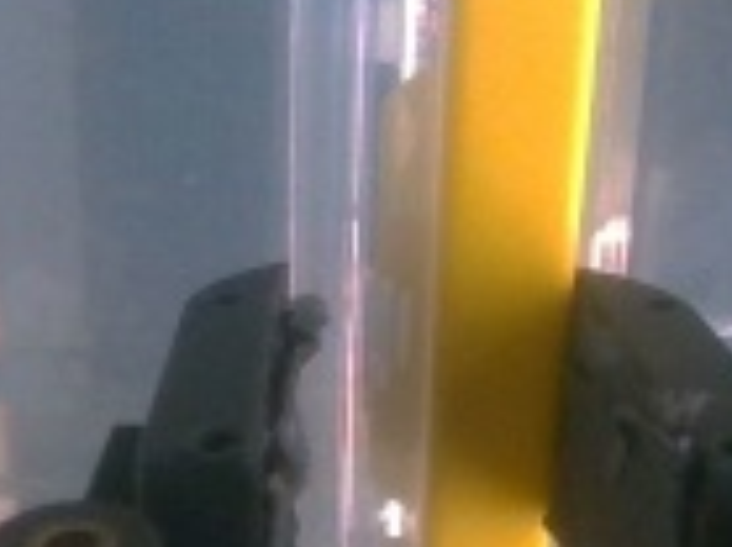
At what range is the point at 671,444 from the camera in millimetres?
72

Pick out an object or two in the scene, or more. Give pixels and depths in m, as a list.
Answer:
- yellow bar [502, 202]: 0.096 m

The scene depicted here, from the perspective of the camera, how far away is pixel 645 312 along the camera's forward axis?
0.085 m

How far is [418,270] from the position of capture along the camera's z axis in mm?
98

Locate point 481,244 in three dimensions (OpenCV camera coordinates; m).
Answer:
(0.010, -0.002, 0.097)

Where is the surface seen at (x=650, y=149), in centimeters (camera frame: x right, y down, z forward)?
(4.4, -1.9, 18.0)

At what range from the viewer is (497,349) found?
0.096 metres

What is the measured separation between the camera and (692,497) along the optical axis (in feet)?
0.234

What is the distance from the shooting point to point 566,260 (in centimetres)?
9.8

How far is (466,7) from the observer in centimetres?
9.1

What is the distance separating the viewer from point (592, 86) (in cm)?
9.5
